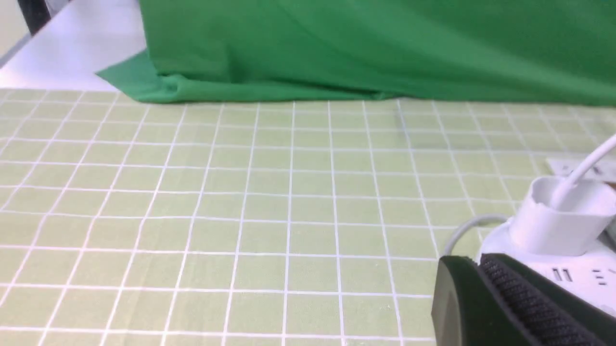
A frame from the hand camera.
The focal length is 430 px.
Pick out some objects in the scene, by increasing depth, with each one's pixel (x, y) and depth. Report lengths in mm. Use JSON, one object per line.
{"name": "white power strip", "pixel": [590, 276], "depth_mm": 367}
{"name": "green cloth", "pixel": [558, 51], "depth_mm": 557}

